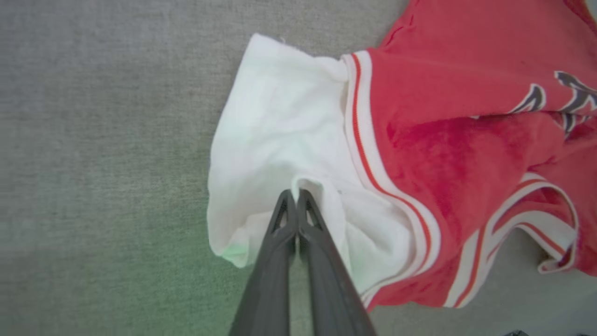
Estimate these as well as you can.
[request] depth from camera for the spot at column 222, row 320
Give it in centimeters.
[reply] 12 centimeters
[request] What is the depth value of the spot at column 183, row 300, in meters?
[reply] 0.11 meters
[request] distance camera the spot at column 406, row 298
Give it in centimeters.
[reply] 15 centimeters
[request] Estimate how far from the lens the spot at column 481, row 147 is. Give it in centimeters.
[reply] 16 centimeters
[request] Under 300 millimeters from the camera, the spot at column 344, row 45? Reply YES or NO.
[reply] YES
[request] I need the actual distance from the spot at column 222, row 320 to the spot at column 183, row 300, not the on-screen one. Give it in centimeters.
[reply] 2 centimeters
